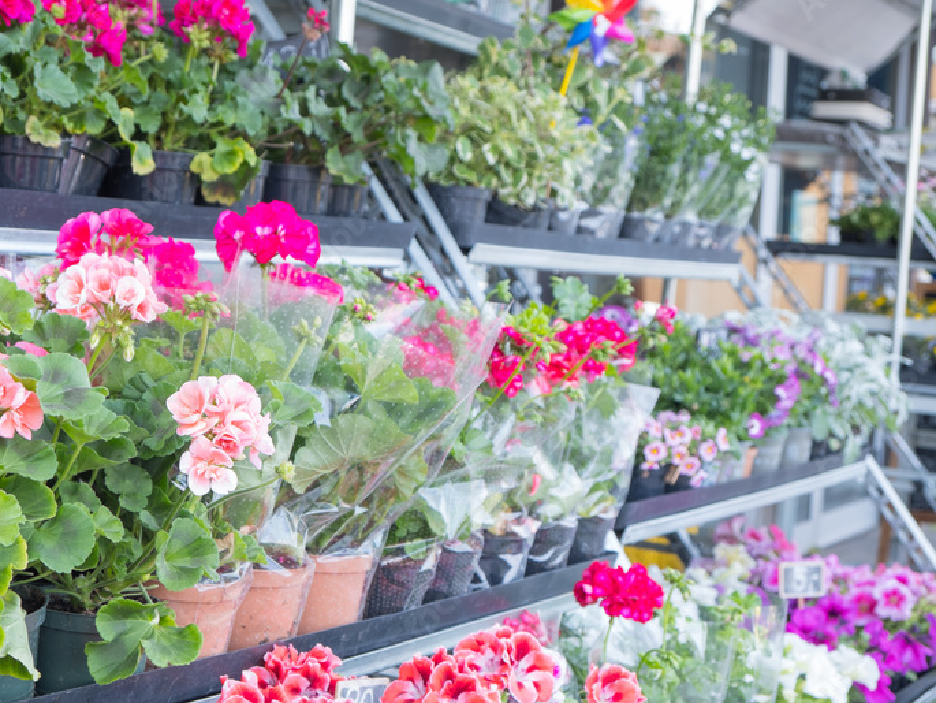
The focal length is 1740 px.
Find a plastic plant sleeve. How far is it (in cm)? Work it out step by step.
Position in the image: (386, 413)
Opposite edges: (312, 550), (446, 307)
Apparent size = √((446 - 312)² + (550 - 307)²) = 277 px
True size ≈ 30.0 cm
Distance = focal length · true size / apparent size = 1740 · 30.0 / 277 = 188.4 cm
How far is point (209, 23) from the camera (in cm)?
215.0
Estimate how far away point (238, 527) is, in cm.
174.0
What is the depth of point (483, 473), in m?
2.090
